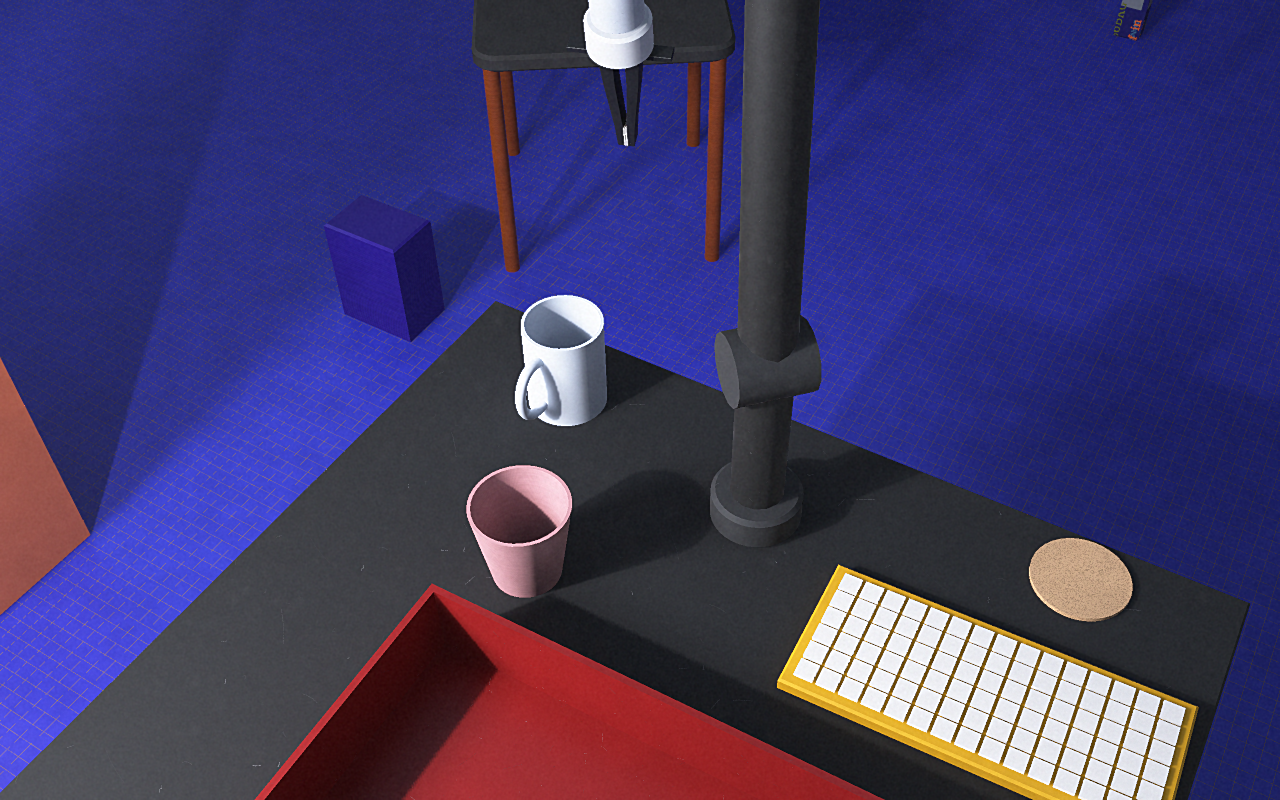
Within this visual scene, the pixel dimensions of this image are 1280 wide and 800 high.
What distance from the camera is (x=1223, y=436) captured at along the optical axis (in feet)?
6.967

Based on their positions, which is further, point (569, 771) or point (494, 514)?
point (494, 514)

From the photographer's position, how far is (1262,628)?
6.105 feet

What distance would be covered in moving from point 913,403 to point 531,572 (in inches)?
49.33

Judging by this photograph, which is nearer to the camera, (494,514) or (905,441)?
(494,514)

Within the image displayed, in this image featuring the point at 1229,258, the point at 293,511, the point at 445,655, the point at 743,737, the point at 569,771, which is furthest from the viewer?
the point at 1229,258

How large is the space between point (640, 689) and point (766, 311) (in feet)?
0.971

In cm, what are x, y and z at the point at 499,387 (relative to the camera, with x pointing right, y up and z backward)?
(-14.0, 1.2, -128.4)

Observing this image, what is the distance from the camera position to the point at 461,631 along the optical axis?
1.039 meters

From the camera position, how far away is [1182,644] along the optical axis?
106.3 centimetres

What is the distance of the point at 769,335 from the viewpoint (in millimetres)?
982

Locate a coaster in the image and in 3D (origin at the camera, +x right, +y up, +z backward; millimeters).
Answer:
(1080, 579), at (377, -154, -1105)

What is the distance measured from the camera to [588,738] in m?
1.007

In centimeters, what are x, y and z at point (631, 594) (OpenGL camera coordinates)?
(-0.7, -16.7, -110.6)

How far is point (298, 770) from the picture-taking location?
3.036 ft

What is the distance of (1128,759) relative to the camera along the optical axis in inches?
38.28

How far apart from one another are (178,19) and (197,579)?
1735 mm

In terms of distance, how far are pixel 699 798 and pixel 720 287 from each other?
5.003 ft

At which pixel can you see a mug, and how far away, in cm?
[567,372], 119.4 cm
